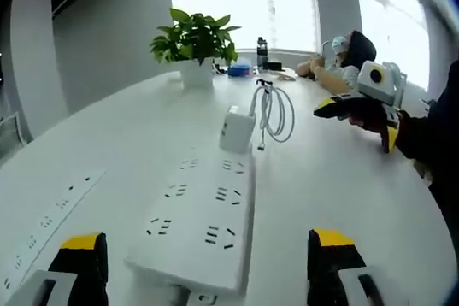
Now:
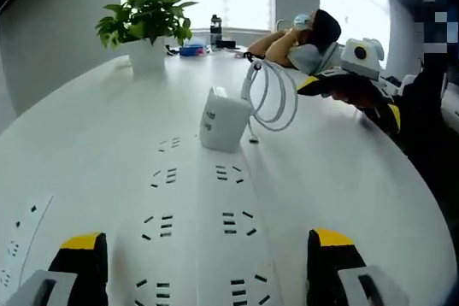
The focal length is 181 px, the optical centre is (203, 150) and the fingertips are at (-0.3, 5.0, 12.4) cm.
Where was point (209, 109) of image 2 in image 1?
[225, 121]
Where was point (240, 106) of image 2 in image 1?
[246, 120]
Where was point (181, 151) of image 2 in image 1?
[204, 157]
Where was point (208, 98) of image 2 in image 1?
[226, 113]
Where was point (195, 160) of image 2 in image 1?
[213, 163]
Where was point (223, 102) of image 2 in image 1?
[233, 116]
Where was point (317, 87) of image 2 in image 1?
[333, 109]
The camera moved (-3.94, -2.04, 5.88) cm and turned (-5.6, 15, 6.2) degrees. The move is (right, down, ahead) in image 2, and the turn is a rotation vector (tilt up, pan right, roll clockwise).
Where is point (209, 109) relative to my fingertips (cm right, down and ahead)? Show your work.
In image 1: (225, 121)
Lens distortion: small
Corrected for the turn = (225, 121) rotated by (5.6, -15, -6.2) degrees = (173, 103)
Parallax in x = 173 − 209 = -36 px
Pixels from centre = 173 − 203 = -30 px
Depth = (focal length × move right − pixels from centre × move ahead) ÷ parallax = (181 × (-3.94) − (-30) × 5.88) ÷ (-36) = (-713.14 − (-176.4)) ÷ (-36) = -536.74 ÷ (-36) = 14.9 cm
Right of the camera = (x − centre x) × depth ÷ focal length = (209 − 203) × 14.9 ÷ 181 = 0.5 cm
Down from the camera = (y − centre y) × depth ÷ focal length = (109 − 150) × 14.9 ÷ 181 = -3.4 cm
From the fingertips = (right, down, depth) − fingertips = (0.5, -3.4, 14.9) − (-0.3, 5.0, 12.4) = (0.8, -8.4, 2.5) cm
Would closing now pinch that exact spot? no
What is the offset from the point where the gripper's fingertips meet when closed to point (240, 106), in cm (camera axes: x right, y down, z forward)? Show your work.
In image 1: (246, 120)
Lens distortion: small
Corrected for the turn = (246, 120) rotated by (5.6, -15, -6.2) degrees = (194, 100)
Parallax in x = 194 − 240 = -46 px
Pixels from centre = 194 − 203 = -9 px
Depth = (focal length × move right − pixels from centre × move ahead) ÷ parallax = (181 × (-3.94) − (-9) × 5.88) ÷ (-46) = (-713.14 − (-52.92)) ÷ (-46) = -660.22 ÷ (-46) = 14.4 cm
Right of the camera = (x − centre x) × depth ÷ focal length = (240 − 203) × 14.4 ÷ 181 = 2.9 cm
Down from the camera = (y − centre y) × depth ÷ focal length = (106 − 150) × 14.4 ÷ 181 = -3.5 cm
From the fingertips = (right, down, depth) − fingertips = (2.9, -3.5, 14.4) − (-0.3, 5.0, 12.4) = (3.2, -8.5, 2.0) cm
Would closing now pinch that exact spot? no
